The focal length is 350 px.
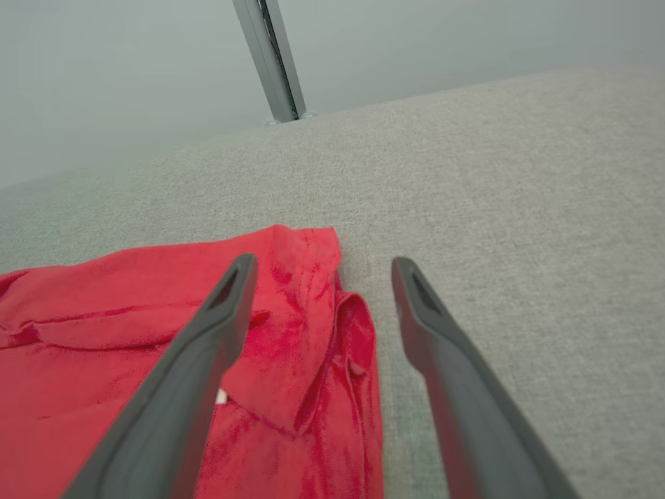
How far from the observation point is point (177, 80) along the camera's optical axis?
23.26 inches

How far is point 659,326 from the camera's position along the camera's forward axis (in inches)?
5.19

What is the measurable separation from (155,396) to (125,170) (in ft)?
1.157

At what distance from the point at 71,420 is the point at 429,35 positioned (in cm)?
61.9

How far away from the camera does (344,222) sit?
8.12 inches

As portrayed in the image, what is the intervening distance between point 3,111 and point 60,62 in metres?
0.195

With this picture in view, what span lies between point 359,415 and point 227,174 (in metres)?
0.220

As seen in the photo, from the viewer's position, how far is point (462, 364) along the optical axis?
7.1cm

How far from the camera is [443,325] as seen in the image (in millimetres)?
80

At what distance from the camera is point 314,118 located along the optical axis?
1.150ft

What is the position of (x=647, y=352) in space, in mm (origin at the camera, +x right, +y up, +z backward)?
(119, -39, -127)

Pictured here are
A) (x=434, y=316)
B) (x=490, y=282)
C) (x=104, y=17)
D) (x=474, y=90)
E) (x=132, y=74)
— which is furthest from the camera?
(x=132, y=74)

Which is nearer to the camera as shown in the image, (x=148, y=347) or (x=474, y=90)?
(x=148, y=347)

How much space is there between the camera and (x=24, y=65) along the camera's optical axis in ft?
1.887

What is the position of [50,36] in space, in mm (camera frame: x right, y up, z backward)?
(-472, 356, -541)

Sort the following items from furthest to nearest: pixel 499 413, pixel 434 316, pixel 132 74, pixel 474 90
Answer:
pixel 132 74 > pixel 474 90 > pixel 434 316 > pixel 499 413

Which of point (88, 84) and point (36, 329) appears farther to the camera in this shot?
point (88, 84)

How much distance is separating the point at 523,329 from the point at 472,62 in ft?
1.804

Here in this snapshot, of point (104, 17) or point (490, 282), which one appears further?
point (104, 17)

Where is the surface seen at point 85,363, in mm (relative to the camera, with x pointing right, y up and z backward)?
(-122, -56, -165)

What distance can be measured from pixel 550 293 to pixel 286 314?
0.117 metres

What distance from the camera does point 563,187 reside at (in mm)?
193

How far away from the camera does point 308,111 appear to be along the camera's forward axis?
0.620 metres
